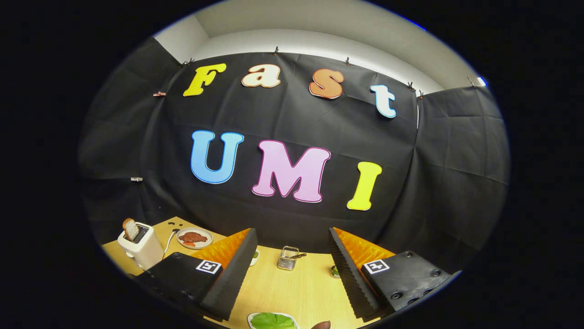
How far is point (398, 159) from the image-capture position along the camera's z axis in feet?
2.34

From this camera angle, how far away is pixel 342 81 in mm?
685

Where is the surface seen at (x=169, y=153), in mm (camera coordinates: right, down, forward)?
(-828, -125, 706)

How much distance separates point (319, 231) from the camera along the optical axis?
2.381 ft

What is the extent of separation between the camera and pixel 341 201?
0.72 metres

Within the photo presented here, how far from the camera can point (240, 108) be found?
27.10 inches

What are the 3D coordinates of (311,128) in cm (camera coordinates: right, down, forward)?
(7.6, -23.3, 69.8)

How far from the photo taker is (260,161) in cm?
70.3

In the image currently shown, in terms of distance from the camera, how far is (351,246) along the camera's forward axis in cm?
10.0

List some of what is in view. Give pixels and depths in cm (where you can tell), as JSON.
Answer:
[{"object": "white toaster", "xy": [141, 246]}, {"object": "plate", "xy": [195, 238], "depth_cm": 55.4}, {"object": "bread slice", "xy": [130, 229]}, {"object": "wooden table", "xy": [292, 288]}, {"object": "white tray", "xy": [251, 316]}, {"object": "small wire basket", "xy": [288, 257]}]

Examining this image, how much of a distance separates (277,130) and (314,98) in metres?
0.28

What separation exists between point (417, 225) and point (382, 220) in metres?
0.29

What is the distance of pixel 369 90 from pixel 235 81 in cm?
79.0

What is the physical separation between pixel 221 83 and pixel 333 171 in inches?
34.56

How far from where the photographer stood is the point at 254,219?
71.9 centimetres
